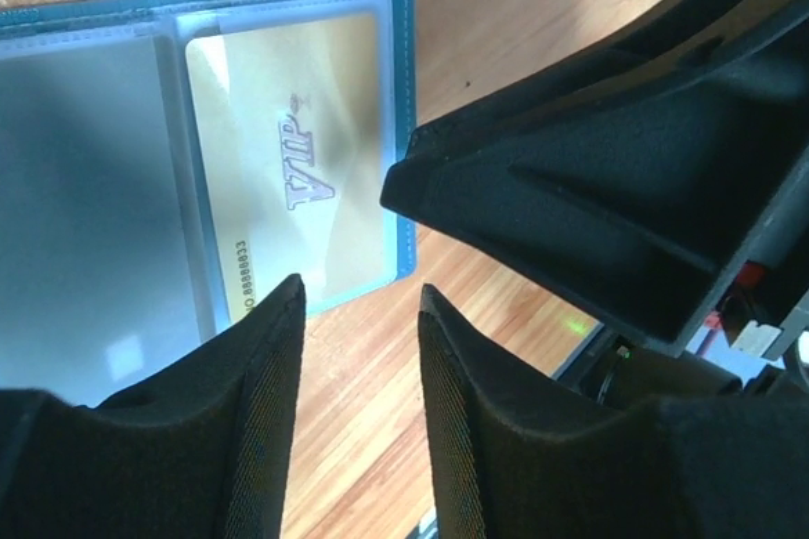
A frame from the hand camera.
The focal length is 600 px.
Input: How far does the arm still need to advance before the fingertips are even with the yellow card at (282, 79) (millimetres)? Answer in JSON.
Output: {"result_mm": 43}
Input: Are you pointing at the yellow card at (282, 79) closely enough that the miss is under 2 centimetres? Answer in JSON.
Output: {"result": false}
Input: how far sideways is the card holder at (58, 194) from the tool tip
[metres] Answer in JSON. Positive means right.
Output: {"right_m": -0.063}
